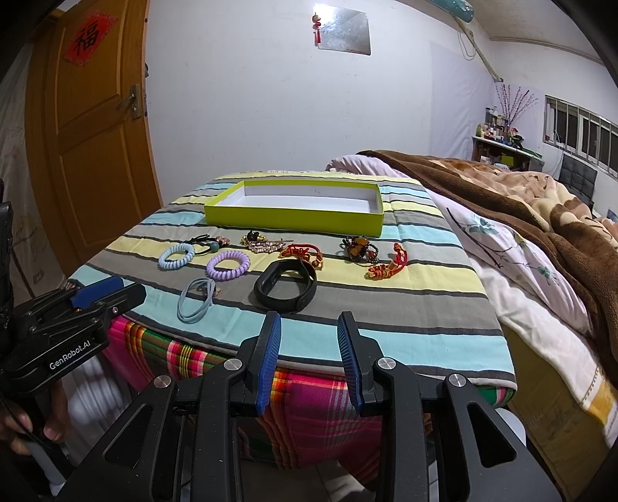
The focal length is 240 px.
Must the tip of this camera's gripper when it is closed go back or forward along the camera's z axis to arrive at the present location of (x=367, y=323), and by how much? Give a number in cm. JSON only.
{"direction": "forward", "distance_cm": 6.3}

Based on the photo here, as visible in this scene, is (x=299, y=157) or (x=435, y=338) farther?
(x=299, y=157)

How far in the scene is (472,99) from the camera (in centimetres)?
153.4

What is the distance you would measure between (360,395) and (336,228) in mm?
273

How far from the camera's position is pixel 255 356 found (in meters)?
0.083

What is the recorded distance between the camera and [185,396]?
0.208 feet

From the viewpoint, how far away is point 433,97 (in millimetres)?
1450

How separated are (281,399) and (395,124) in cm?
189.6

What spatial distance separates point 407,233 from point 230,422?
0.327m

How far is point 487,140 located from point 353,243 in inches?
99.19

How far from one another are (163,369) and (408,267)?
0.278 m

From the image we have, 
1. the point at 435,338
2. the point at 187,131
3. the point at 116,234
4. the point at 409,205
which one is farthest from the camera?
the point at 187,131

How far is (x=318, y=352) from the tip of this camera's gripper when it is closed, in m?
0.050

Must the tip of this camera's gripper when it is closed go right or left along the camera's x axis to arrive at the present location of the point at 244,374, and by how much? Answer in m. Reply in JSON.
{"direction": "left", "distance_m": 0.023}

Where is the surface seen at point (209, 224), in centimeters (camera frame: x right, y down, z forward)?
(-16.4, -5.8, 37.1)

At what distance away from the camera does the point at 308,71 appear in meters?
1.165

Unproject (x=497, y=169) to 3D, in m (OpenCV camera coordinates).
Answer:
(1.167, -0.554, 1.034)

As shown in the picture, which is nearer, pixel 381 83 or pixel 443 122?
pixel 381 83

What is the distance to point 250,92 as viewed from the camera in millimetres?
1155

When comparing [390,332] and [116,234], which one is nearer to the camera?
[390,332]

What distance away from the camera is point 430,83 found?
1375 millimetres

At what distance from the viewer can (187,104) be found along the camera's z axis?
1.077 meters

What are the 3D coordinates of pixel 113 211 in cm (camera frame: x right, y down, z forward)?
(-106.9, -26.5, 96.8)

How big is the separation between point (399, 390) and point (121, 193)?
4.573 ft

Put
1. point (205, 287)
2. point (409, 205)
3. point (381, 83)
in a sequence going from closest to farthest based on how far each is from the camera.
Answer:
point (205, 287), point (409, 205), point (381, 83)

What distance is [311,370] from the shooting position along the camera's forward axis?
153 millimetres

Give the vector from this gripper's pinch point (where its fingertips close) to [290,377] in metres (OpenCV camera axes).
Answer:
(-0.013, 0.046, 0.023)
